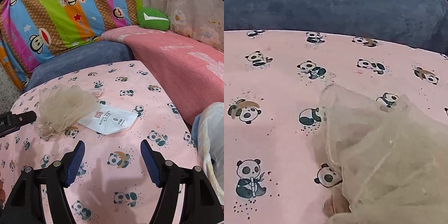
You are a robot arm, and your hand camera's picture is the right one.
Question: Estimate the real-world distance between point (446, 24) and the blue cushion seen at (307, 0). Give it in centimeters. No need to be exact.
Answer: 38 cm

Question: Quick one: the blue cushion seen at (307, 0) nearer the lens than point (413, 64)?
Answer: nope

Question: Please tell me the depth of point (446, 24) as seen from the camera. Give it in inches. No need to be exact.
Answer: 25 in

